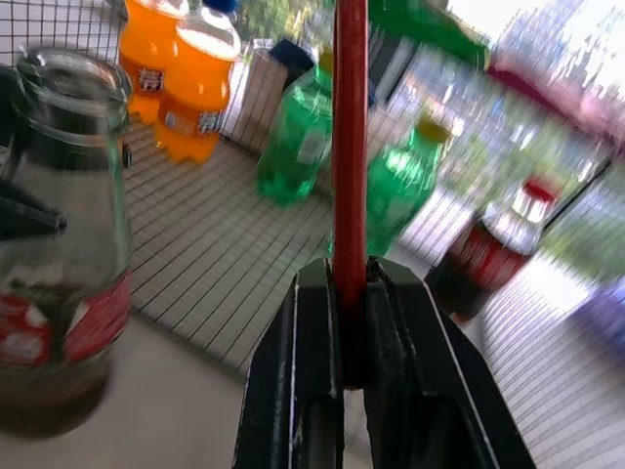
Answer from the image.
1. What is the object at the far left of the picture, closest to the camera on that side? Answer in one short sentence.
It is a clear glass bottle with a red and white label.
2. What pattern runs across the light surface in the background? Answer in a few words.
Thin dark lines
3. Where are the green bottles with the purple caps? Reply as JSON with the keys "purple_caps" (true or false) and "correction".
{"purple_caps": false, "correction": "The green bottles have yellow caps, and they stand near the middle of the picture, behind the upright red rod."}
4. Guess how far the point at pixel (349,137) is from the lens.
approximately 7.8 cm
